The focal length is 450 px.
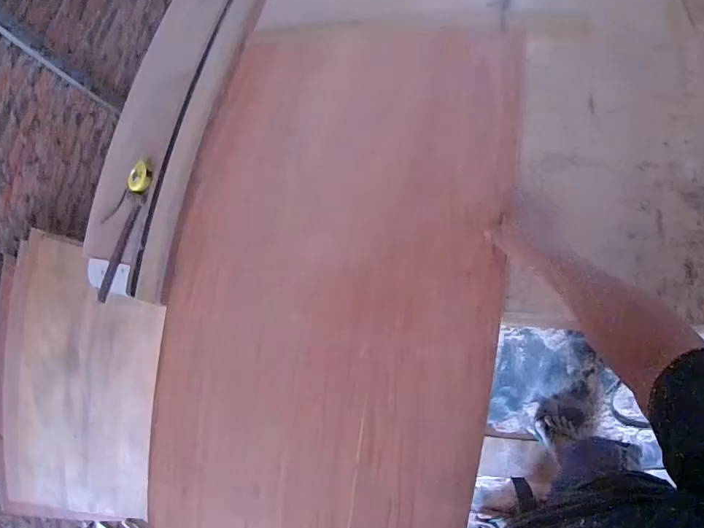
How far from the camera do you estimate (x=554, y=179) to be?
654 millimetres

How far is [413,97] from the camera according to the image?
780mm

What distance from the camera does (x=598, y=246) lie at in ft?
1.992

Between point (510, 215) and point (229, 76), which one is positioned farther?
point (229, 76)

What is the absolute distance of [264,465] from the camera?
0.718 metres

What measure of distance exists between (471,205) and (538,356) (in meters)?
0.847

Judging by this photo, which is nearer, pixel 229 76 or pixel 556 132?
pixel 556 132

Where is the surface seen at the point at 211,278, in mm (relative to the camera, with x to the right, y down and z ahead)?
(-275, 31, 849)

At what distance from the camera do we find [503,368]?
135.6cm

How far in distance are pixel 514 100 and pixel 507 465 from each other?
3.631 feet

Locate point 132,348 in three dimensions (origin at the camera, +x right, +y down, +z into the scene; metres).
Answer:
(-0.939, 0.368, 1.724)

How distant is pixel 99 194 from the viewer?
105.6 cm

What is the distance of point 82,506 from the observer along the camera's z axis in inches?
58.62

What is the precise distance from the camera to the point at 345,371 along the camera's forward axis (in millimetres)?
706

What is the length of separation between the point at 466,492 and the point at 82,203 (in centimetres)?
203.0

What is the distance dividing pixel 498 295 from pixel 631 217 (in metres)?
0.248

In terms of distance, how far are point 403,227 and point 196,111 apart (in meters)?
0.590

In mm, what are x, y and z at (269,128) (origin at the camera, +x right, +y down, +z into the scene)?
(-175, -275, 885)

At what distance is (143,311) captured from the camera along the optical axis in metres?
1.787

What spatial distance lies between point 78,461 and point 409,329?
168.0cm
